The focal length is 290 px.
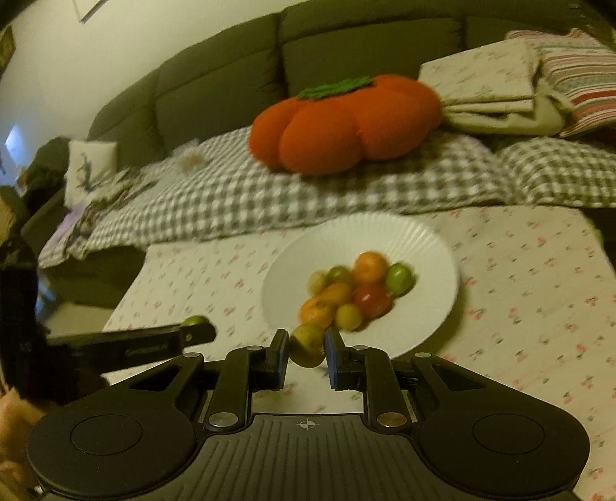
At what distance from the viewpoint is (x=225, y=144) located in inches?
31.01

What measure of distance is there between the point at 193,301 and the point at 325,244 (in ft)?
0.712

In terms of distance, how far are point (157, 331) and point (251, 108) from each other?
89.4 cm

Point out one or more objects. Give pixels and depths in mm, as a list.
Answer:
- pumpkin cushion (346, 123): 377 mm
- white plate (415, 247): 317 mm
- yellowish fruit (307, 345): 132 mm

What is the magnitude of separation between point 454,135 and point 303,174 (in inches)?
12.23

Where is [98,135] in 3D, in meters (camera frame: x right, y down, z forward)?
(-1.065, -0.659, 1.046)

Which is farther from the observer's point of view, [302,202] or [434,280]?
[302,202]

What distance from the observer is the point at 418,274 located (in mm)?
301

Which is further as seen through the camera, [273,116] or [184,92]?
[184,92]

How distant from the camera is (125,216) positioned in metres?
0.644

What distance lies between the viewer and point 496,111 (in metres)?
0.398

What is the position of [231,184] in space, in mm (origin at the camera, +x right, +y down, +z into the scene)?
(-148, -155, 511)

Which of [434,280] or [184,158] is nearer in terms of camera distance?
[434,280]

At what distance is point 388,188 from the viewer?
408 mm

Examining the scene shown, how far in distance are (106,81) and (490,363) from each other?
183.4 cm

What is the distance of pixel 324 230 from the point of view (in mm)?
376

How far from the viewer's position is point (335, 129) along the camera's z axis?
38.0 centimetres

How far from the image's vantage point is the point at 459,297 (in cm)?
28.4
